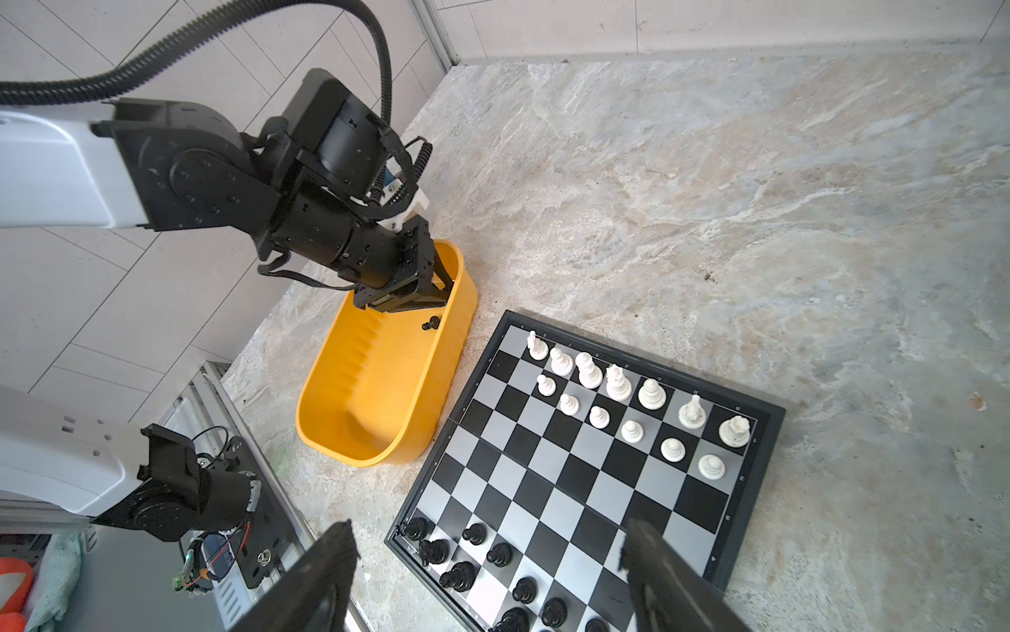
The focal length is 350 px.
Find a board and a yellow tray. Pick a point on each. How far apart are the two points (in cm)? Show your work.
Board: at (521, 470), depth ≈ 31.4 cm
Yellow tray: at (384, 369), depth ≈ 45.8 cm
Offset in the image plane ≈ 17.8 cm
Depth offset = 45.8 - 31.4 = 14.4 cm
Distance = √(offset in the image plane² + depth offset²) = √(17.8² + 14.4²) = 22.9 cm
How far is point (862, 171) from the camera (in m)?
0.314
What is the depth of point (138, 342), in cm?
57.4
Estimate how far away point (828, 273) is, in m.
0.294
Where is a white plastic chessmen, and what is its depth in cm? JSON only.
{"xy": [591, 376], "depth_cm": 30.8}
